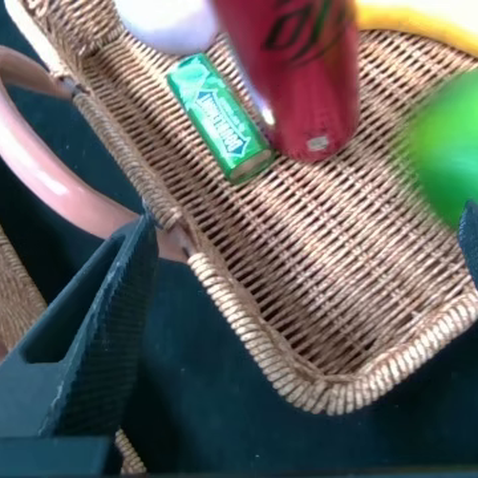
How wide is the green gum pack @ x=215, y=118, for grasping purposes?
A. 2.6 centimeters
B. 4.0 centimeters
A
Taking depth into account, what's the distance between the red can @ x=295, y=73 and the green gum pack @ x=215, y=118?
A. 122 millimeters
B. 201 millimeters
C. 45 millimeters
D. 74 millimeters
D
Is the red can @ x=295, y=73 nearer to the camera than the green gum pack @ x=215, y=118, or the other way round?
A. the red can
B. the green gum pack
A
